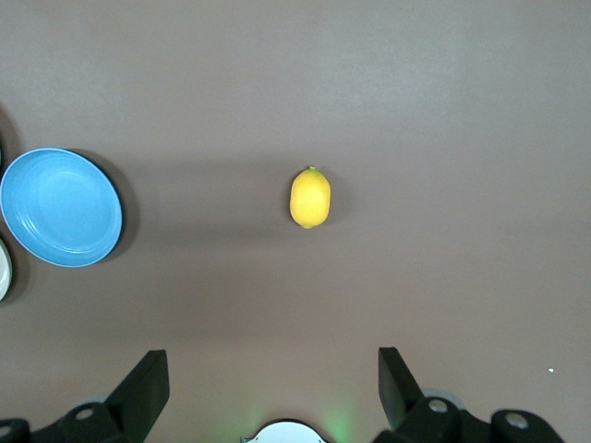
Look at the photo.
In the wrist view, how should the gripper be shifted to sit in line with the small oval yellow lemon?
3.3 cm right, then 6.8 cm up
Forward gap along the gripper's axis between gripper tips and the small oval yellow lemon?
35.8 cm
